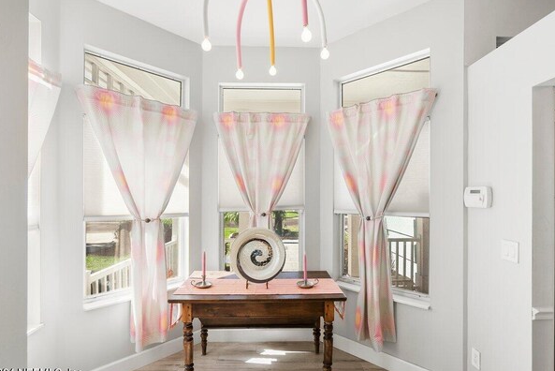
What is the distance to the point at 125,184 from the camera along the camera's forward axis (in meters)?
2.63

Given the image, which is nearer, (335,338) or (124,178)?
(124,178)

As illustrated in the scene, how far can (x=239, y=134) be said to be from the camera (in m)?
3.12

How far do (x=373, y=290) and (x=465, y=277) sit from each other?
0.70 metres

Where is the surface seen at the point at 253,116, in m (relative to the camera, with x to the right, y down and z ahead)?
(-0.23, -0.65, 3.15)

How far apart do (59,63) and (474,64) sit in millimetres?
2961

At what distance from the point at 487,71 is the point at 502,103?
0.94ft

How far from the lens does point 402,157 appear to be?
2.64 metres

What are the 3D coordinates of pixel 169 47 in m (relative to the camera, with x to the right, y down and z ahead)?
(-1.00, -1.28, 3.08)

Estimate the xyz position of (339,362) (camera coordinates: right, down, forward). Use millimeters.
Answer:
(546, 1560, 2881)

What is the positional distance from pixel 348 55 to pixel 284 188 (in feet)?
4.57

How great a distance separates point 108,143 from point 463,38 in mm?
2760

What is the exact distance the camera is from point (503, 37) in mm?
2360

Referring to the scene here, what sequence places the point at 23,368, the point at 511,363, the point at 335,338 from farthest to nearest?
the point at 335,338 → the point at 511,363 → the point at 23,368

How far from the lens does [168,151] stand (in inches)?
113

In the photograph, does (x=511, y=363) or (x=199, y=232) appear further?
(x=199, y=232)

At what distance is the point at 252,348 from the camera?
10.3ft

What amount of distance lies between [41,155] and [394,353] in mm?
3106

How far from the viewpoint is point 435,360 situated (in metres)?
2.49

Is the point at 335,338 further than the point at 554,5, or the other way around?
the point at 335,338

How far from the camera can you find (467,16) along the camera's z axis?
93.6 inches

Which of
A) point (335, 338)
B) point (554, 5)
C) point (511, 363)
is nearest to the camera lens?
point (511, 363)

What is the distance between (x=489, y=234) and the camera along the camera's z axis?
2124mm
